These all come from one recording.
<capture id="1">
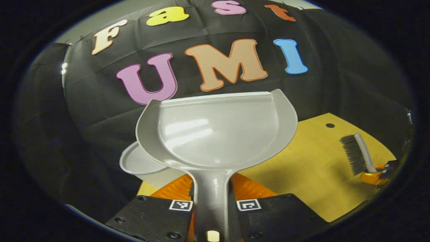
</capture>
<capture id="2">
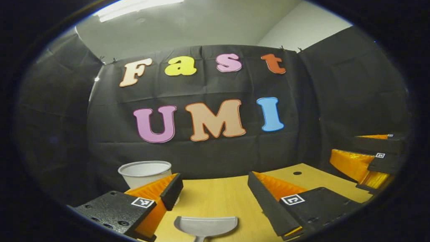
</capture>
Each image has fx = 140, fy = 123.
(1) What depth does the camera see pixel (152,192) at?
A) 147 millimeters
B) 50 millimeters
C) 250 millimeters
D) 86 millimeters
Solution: D
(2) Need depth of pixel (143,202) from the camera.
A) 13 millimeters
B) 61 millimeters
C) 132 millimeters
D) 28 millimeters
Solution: B
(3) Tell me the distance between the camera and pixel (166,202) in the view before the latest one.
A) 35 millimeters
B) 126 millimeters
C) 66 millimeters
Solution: C
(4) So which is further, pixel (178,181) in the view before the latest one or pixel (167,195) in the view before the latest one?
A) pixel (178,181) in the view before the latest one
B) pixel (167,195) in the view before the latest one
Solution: A
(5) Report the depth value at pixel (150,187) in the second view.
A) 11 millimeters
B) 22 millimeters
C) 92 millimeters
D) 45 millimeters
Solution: C
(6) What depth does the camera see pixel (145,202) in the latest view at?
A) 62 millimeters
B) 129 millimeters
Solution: A
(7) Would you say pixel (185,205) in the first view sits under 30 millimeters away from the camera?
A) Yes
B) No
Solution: B
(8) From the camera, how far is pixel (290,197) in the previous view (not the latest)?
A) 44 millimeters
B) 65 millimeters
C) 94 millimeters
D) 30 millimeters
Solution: B
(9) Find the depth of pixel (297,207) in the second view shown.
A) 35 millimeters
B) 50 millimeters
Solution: B
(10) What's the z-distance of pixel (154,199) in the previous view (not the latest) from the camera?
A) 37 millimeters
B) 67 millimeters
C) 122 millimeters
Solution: B
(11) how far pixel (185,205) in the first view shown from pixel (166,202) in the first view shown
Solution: 13 millimeters
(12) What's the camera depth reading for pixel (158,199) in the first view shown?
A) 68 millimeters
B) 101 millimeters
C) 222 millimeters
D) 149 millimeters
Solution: A
